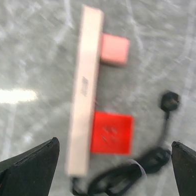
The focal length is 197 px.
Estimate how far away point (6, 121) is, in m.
0.290
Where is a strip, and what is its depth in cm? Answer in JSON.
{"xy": [83, 90], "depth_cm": 27.8}
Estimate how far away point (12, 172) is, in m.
0.088
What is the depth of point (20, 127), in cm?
29.7
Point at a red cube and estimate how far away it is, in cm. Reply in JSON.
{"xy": [110, 133], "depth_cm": 28.2}
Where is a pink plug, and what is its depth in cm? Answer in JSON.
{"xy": [115, 49], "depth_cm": 30.5}
